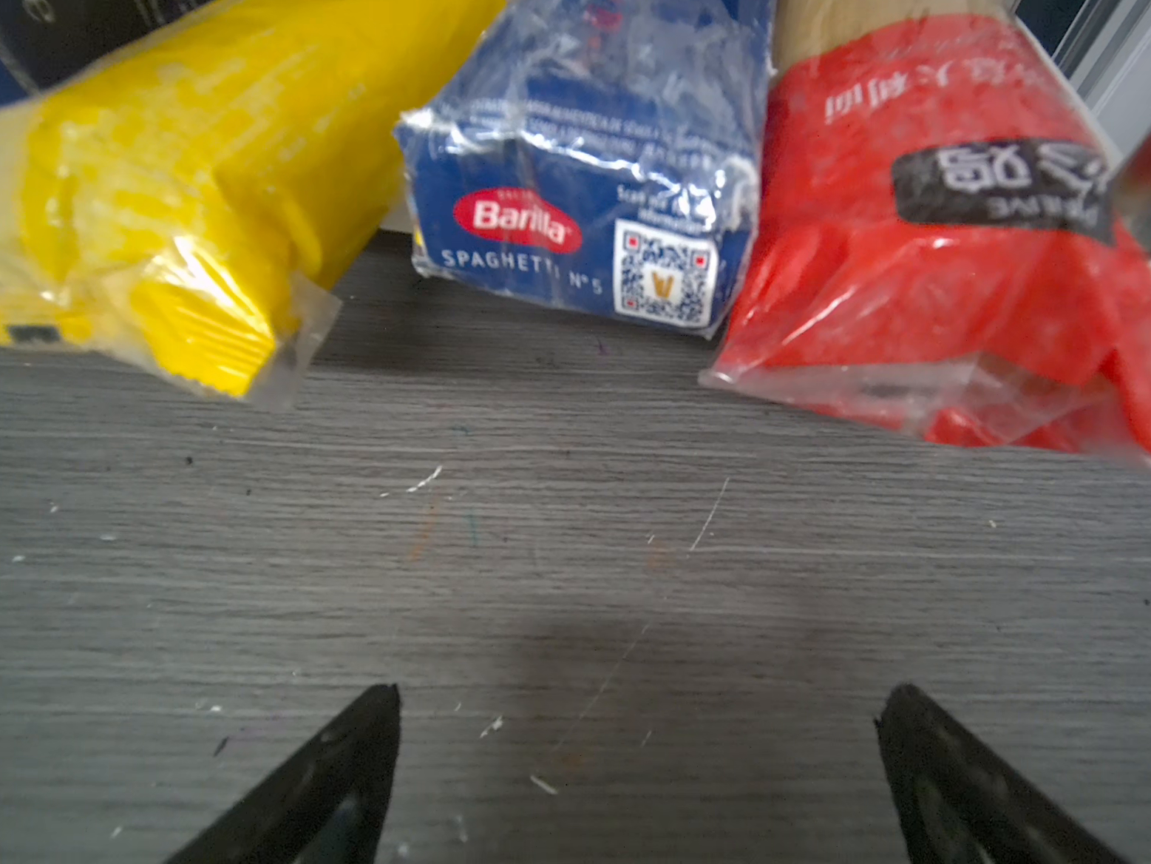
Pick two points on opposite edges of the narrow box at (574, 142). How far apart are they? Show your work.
True span ≈ 6.4 cm
Edges: (396, 128), (759, 157)
Span in pixels = √((759 - 396)² + (157 - 128)²) = 364 px
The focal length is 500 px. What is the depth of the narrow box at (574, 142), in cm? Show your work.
Distance from the camera = focal length · true span / span in pixels = 500 · 6.4 / 364 = 8.8 cm
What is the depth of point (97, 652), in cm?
12.9
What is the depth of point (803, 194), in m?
0.096
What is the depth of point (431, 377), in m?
0.183
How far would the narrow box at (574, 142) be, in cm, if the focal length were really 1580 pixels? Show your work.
Distance from the camera = focal length · true span / span in pixels = 1580 · 6.4 / 364 = 27.8 cm
